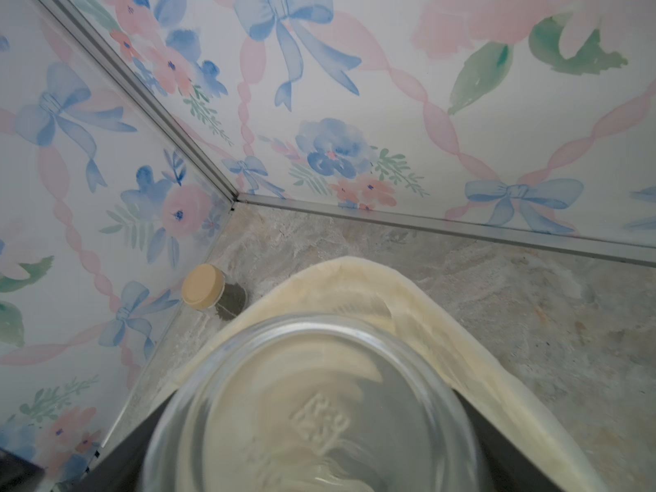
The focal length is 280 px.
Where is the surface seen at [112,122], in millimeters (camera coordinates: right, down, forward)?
(-441, -234, 548)

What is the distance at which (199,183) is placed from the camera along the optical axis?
2.436 feet

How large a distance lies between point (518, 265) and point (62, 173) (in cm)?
81.9

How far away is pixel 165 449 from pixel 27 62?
0.662 metres

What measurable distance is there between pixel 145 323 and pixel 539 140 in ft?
2.767

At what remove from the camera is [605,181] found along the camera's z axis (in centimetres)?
37.1

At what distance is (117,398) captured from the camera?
0.639m

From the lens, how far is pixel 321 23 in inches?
13.52

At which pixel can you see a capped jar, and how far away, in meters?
(215, 298), 0.517 meters

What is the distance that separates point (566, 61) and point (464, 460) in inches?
14.63

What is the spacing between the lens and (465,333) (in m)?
0.168

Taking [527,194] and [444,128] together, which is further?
[527,194]

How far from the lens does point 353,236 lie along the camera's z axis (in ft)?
1.964

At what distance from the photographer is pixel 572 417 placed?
1.166ft

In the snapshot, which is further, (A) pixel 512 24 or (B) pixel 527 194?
(B) pixel 527 194

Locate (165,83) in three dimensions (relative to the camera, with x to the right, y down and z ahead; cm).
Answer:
(-32.8, -30.5, 54.3)

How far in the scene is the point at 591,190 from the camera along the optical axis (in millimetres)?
388
